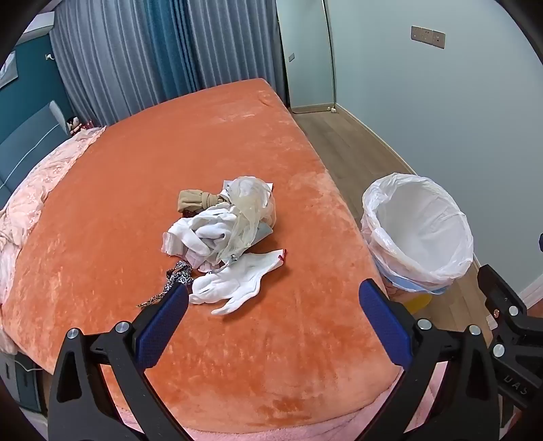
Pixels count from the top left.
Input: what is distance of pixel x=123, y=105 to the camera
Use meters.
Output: 1.51 m
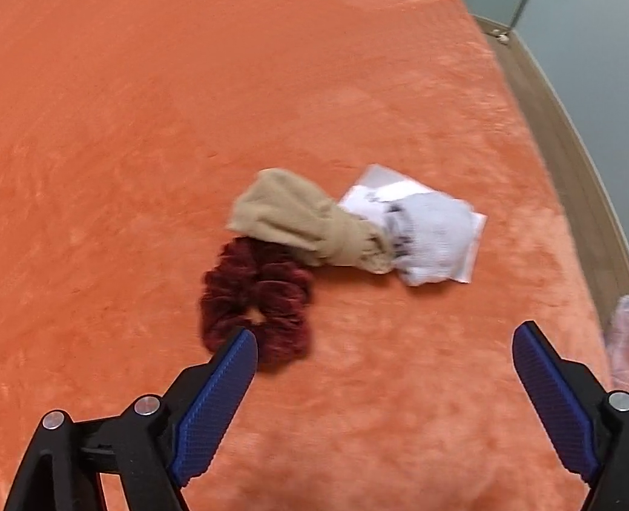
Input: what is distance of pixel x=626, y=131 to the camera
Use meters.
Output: 0.90 m
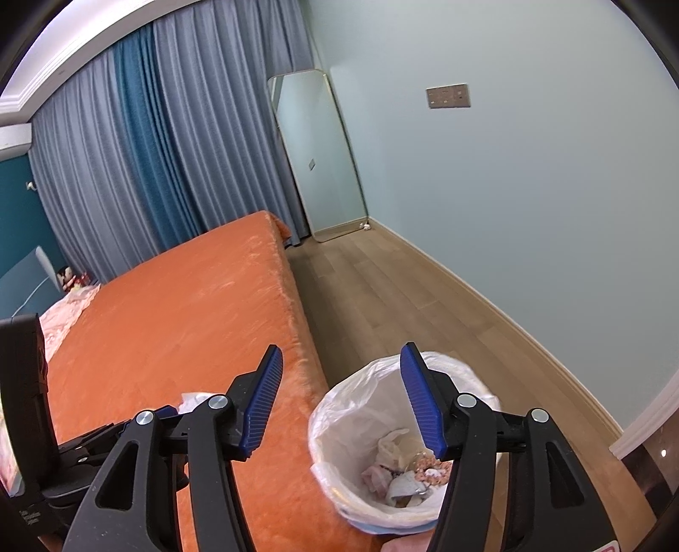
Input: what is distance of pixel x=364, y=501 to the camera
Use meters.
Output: 0.22 m
